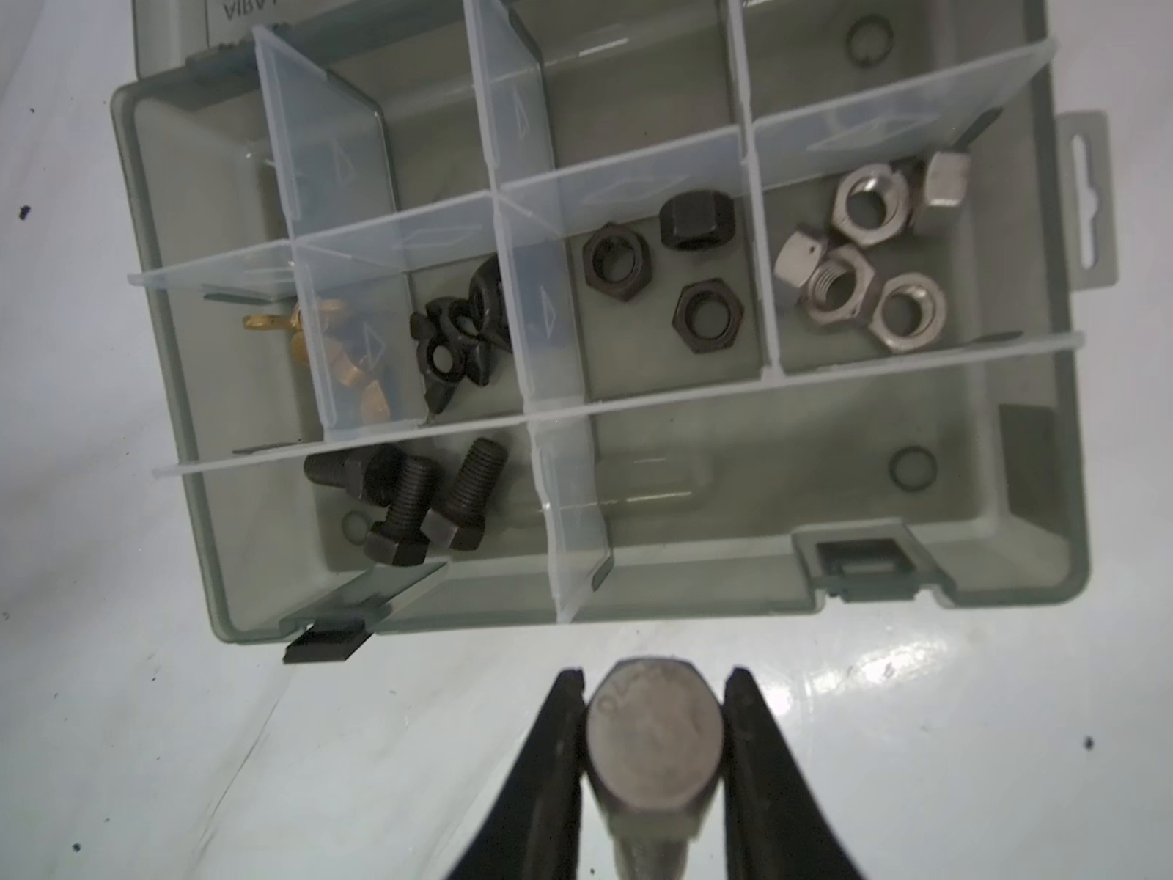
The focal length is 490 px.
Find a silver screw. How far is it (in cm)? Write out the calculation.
Pixel: (654, 710)
Opposite edges: (589, 768), (719, 768)
Span in pixels = 719 - 589 = 130 px
Physical span ≈ 1.8 cm
Distance from the camera = focal length × physical span / span in pixels = 490 × 1.8 / 130 = 6.8 cm
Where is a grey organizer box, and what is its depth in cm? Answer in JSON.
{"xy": [380, 144], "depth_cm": 20.9}
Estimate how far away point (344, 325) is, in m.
0.177
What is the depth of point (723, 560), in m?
0.193
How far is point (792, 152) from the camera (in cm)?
14.9
